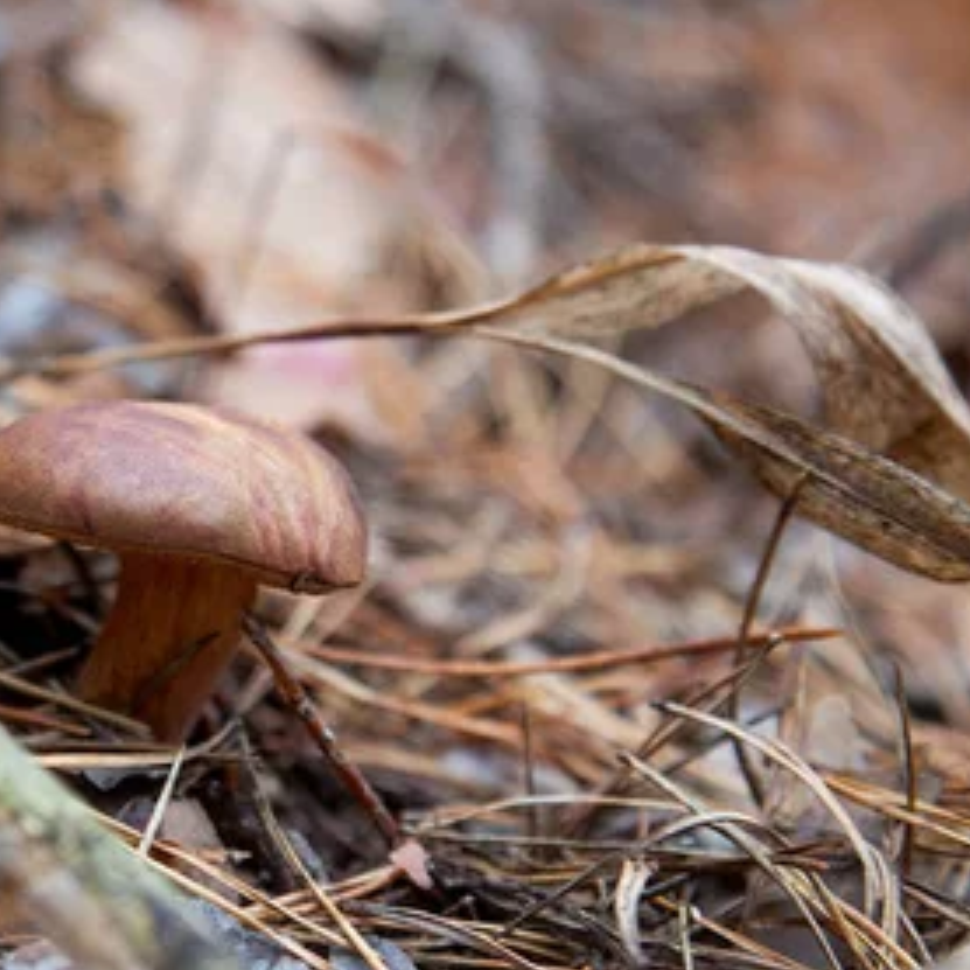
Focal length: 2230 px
From the image, estimate how long the thin stick at (x=569, y=663) really is.
~8.2 centimeters
Ignore everything else; how wide is the mushroom stem?
~1.7 centimeters
